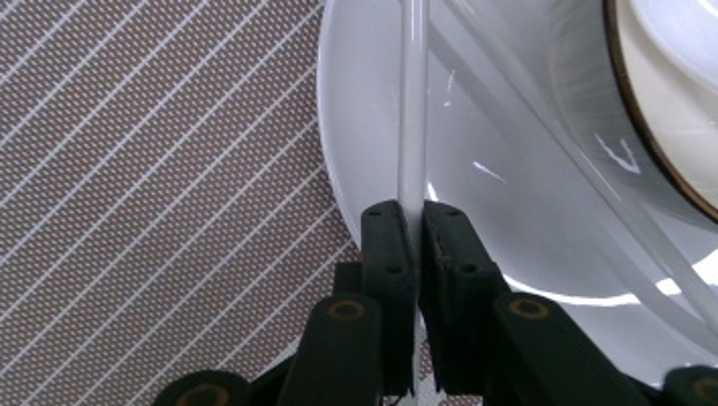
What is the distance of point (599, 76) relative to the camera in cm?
8.9

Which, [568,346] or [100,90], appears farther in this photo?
[100,90]

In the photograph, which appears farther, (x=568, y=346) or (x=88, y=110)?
(x=88, y=110)

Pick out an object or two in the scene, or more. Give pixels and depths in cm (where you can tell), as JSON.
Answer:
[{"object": "round glossy white plate", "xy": [370, 116], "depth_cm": 14.1}, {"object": "thin white plastic chopstick", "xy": [410, 86]}]

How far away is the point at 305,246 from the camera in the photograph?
0.15 meters

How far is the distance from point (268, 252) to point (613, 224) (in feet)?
0.40

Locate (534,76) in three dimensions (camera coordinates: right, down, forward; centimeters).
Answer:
(6.0, -4.3, 14.8)

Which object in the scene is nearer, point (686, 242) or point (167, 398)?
point (167, 398)

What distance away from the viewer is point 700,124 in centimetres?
13.4

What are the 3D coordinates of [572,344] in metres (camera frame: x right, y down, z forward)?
(0.030, 0.020, 0.060)

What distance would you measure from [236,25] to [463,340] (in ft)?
0.40

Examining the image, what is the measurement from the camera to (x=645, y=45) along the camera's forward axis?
0.424ft

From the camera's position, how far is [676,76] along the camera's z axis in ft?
0.43

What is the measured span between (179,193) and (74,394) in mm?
82

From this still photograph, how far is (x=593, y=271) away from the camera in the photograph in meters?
0.16

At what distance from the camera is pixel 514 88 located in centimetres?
14.9

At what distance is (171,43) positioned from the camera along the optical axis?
0.14 m

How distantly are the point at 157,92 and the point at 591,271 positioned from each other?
16.2 centimetres
